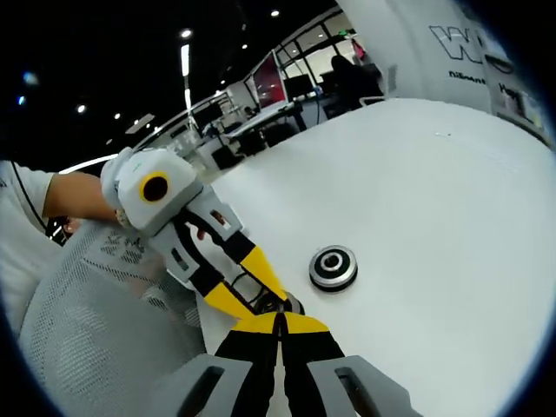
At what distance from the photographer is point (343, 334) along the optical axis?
11.4 cm

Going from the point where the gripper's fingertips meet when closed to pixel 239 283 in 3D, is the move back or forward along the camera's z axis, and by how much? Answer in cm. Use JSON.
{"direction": "forward", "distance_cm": 6.3}

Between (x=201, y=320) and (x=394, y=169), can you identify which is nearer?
(x=201, y=320)

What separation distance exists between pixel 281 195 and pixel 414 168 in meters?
0.225

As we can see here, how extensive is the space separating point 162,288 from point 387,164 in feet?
1.281

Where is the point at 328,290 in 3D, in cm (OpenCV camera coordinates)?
(4.0, 5.8, 14.2)

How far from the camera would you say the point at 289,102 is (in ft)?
1.811

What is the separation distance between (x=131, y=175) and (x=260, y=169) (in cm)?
35.2

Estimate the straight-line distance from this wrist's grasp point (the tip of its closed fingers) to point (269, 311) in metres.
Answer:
0.018

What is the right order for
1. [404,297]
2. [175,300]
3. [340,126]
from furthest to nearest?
[340,126], [175,300], [404,297]

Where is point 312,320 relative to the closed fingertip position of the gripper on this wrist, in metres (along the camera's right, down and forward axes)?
(0.014, -0.007, -0.035)

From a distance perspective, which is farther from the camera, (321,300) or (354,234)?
(354,234)

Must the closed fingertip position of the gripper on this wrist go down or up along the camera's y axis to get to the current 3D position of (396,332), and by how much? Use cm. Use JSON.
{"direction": "down", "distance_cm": 2.1}

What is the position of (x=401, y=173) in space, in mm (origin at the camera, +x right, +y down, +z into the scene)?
(184, -72, 227)

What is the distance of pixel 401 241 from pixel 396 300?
0.063 meters

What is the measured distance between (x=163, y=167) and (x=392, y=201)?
23.6 centimetres

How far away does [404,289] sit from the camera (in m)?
0.118

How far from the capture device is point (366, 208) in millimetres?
204

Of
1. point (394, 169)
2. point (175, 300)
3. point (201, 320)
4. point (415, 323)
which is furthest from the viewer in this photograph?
point (394, 169)

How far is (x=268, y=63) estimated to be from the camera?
54.3 cm

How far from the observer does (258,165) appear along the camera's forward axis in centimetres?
46.2

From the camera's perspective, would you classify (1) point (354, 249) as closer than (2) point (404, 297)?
No

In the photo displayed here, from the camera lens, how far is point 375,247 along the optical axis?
0.161 metres

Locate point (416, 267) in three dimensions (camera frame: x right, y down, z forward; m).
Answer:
(0.121, 0.041, 0.126)

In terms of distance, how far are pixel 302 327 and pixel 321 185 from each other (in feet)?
0.754

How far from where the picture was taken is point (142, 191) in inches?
3.94

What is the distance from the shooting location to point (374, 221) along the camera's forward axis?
0.184 meters
